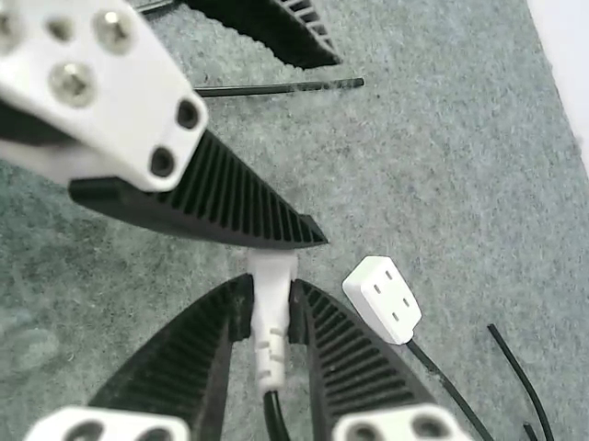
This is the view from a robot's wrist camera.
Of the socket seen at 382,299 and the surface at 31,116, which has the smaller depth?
The surface at 31,116.

